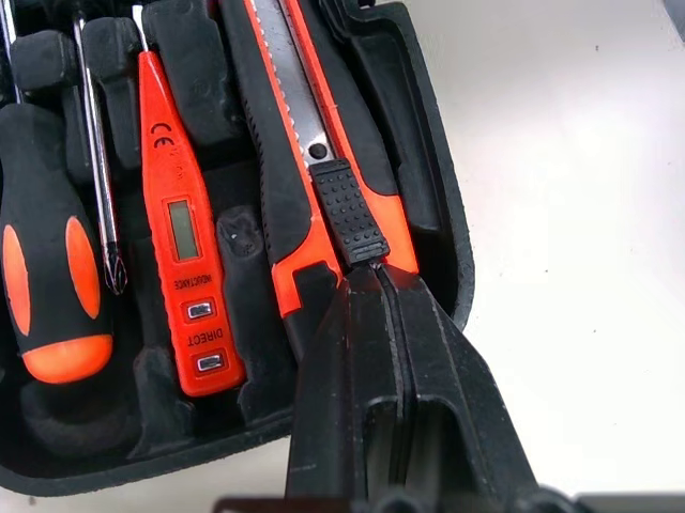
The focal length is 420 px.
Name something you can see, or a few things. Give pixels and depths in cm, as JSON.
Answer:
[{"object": "orange tester screwdriver", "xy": [181, 235], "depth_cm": 11.5}, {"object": "orange-black utility knife", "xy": [295, 128], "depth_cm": 11.6}, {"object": "orange-black-handled screwdriver", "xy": [47, 268], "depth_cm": 11.2}]

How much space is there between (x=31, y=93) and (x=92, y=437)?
10.2 centimetres

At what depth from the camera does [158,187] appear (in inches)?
4.62

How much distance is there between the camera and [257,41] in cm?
12.3

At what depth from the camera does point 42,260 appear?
11.2 centimetres

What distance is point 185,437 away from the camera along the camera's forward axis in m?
0.103

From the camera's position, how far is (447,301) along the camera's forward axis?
0.110 meters

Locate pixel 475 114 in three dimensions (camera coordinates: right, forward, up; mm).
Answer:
(44, 140, 47)

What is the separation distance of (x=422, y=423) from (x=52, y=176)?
0.400ft

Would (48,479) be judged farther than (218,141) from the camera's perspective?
No

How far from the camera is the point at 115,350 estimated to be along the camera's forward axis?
0.383ft

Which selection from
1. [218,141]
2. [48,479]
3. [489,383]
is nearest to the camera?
[489,383]

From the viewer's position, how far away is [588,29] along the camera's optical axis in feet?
0.480

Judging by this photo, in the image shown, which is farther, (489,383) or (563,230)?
(563,230)

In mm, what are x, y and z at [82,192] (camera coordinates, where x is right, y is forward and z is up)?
(-78, 126, 19)

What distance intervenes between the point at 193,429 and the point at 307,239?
55 mm

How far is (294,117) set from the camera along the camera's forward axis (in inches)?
4.62

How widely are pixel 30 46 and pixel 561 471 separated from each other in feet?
0.657
